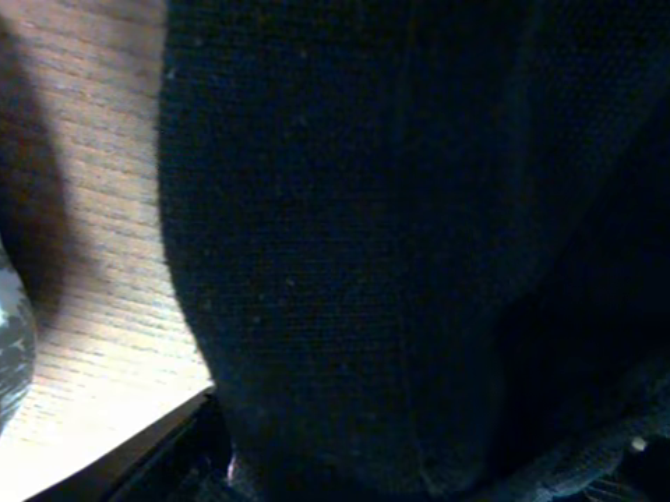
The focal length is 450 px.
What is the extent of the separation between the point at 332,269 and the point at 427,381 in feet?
0.080

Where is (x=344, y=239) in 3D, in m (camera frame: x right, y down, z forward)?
(0.001, -0.002, 0.063)

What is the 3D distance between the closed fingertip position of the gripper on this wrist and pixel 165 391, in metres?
0.051

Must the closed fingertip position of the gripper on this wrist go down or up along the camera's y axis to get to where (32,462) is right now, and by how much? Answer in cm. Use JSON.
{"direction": "down", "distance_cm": 2.8}

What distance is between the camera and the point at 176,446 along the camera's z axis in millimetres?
78

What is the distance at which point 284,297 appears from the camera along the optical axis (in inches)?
2.67

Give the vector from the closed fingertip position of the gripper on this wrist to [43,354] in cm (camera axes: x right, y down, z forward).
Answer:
(-7.5, -1.0, 1.6)

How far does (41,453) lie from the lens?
138mm

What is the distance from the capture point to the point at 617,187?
0.213 ft

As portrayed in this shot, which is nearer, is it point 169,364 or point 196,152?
point 196,152

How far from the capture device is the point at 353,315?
6.7cm

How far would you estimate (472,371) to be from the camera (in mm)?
72

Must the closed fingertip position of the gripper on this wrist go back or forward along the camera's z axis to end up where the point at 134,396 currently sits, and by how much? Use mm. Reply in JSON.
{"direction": "forward", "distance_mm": 20}

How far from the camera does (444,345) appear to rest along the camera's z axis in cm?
7.0

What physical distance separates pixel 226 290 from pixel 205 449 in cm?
3.8

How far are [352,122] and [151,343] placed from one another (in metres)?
0.071

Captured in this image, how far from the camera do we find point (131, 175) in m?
0.078

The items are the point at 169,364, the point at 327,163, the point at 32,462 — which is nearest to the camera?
the point at 327,163

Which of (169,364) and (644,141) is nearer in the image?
(644,141)

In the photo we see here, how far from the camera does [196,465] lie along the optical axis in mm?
86

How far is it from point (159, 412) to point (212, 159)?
0.262ft

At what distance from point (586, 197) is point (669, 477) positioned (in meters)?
0.040

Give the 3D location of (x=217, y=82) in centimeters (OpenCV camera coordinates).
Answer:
(-1.5, -2.1, 5.8)

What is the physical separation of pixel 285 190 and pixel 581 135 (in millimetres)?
42

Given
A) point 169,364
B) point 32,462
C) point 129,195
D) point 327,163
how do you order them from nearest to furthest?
1. point 327,163
2. point 129,195
3. point 169,364
4. point 32,462

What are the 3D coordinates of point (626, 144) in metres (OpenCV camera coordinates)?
(0.041, -0.015, 0.060)
